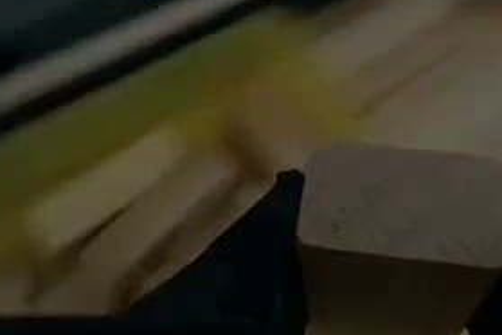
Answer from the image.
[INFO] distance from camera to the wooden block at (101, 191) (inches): 10.4
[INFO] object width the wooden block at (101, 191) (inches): 0.9
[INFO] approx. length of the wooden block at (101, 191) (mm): 79
